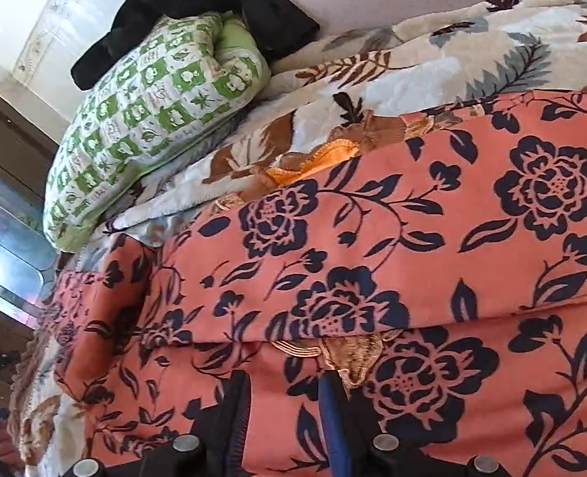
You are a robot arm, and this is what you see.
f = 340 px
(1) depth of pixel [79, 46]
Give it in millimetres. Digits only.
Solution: 738
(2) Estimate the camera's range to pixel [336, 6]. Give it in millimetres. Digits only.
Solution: 396
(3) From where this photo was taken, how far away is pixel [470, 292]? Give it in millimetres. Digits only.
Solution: 147
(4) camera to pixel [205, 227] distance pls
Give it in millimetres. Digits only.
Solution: 290
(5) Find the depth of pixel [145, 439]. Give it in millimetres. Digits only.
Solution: 196
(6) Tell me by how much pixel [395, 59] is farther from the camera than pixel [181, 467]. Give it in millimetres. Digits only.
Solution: 294
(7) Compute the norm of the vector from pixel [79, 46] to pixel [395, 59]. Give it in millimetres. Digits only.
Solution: 923
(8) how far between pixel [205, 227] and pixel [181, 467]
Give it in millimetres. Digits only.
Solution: 244
